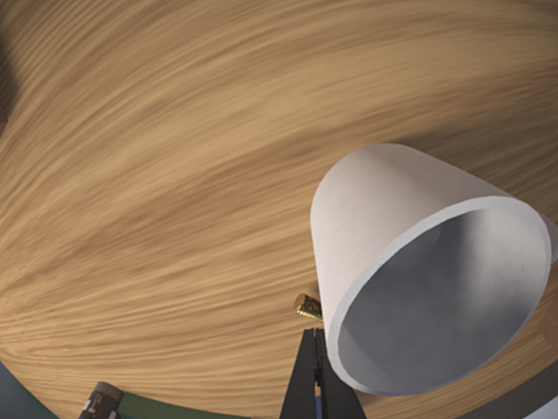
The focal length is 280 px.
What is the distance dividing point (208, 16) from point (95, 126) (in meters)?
0.088

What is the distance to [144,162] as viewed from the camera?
0.139 meters

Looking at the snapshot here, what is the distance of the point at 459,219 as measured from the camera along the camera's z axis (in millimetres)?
122

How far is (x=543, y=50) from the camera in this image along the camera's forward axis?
9.7 centimetres

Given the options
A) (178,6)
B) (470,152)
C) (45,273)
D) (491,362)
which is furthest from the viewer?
(491,362)

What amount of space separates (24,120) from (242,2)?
0.546ft

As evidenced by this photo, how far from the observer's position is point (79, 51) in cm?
11.5

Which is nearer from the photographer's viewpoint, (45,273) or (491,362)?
(45,273)

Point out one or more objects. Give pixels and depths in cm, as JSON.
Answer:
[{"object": "bottle", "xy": [99, 413], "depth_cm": 19.4}, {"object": "mug", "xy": [431, 278], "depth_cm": 13.2}]

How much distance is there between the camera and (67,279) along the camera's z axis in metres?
0.176

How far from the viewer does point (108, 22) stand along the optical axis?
109 mm

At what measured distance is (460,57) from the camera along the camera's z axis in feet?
0.359

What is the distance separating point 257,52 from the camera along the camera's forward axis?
0.384 ft

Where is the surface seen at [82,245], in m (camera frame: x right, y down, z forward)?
(-0.141, 0.025, 0.162)

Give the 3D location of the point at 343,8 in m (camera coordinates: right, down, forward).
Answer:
(0.030, -0.097, 0.106)

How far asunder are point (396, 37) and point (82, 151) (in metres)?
0.186

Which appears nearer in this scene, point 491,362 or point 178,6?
point 178,6

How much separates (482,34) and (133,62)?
19.1 centimetres
